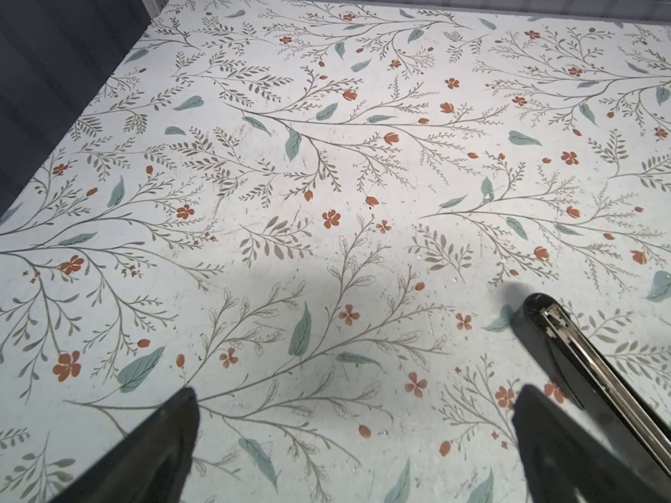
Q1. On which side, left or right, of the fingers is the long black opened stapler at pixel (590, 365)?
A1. Easy: right.

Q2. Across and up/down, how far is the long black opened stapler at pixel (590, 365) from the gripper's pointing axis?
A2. The gripper should go 5.7 inches right and 2.8 inches down.

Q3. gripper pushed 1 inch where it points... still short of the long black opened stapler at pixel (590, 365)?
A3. Yes.

